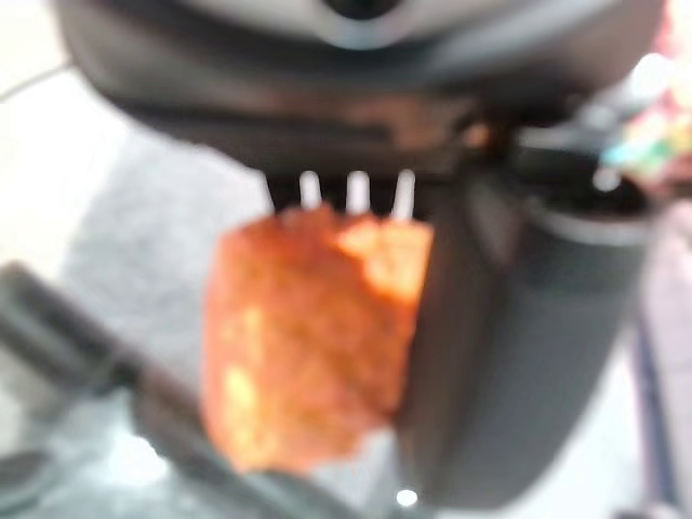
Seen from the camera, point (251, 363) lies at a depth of 8.6 centimetres.
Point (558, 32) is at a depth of 4.0 centimetres.
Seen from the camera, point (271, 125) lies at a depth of 5.2 centimetres.
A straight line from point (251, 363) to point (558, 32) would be 8.8 centimetres long.
